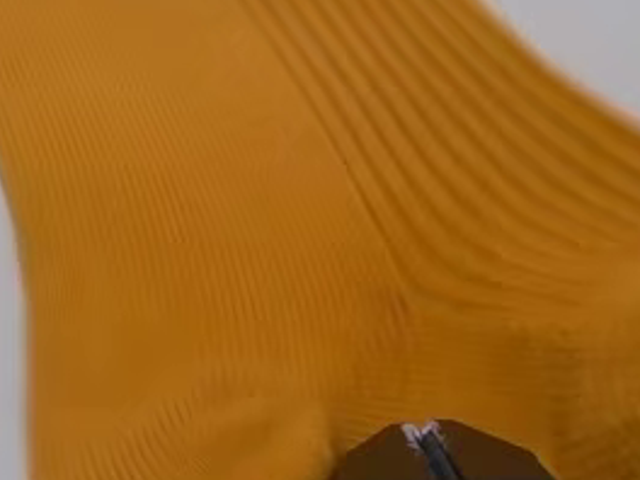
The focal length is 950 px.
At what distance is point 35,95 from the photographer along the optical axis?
0.141m

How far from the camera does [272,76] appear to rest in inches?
5.66

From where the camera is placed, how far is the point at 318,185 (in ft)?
0.425

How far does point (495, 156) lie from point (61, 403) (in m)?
0.065

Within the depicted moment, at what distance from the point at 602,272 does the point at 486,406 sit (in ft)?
0.077

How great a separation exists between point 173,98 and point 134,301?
1.45 inches

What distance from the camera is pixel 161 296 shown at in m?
0.117

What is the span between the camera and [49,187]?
0.424 feet

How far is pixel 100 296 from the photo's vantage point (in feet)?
0.387

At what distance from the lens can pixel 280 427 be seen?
10.0 centimetres

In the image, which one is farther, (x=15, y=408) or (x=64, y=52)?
(x=64, y=52)

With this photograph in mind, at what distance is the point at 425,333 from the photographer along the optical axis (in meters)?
0.114

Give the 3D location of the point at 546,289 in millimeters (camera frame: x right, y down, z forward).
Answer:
(27, 6, 112)

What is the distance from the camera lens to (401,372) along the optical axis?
11.0cm

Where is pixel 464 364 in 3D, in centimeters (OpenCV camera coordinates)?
(1.7, 1.5, 10.8)

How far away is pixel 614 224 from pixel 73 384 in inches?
2.75

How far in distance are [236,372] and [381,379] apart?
17mm

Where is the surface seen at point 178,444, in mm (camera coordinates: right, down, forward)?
(-15, 22, 100)

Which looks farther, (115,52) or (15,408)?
(115,52)
